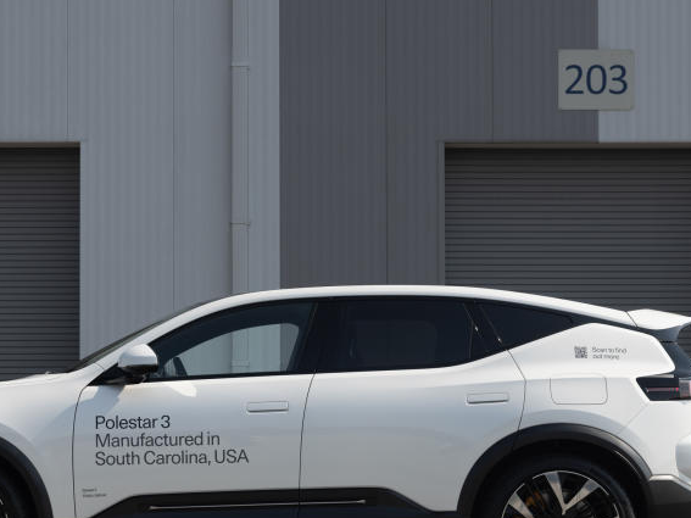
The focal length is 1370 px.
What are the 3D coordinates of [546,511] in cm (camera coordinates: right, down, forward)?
(105, 132, 714)

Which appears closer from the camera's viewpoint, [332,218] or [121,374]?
[121,374]

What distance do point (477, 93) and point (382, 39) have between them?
1164mm

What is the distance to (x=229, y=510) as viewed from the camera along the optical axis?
702 cm

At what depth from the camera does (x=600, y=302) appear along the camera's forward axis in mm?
15044

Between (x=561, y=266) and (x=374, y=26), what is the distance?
10.8ft

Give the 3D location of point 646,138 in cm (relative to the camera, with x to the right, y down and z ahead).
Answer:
(320, -128, 1480)

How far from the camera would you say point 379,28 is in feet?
48.3

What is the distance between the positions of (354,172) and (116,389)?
7682 millimetres

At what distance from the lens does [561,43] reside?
14.8m

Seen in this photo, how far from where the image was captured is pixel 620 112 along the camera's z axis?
14.8 metres

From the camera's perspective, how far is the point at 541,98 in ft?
48.4

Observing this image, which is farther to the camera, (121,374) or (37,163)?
(37,163)

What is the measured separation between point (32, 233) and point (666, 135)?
6.90 m

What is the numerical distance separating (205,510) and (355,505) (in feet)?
2.56

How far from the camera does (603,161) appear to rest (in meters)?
15.2

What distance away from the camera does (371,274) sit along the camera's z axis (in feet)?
47.5

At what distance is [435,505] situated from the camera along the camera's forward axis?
7107mm

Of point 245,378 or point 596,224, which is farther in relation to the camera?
point 596,224

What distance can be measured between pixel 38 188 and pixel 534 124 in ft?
17.7

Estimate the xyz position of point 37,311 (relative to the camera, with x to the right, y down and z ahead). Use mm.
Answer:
(-3360, 569, 14742)
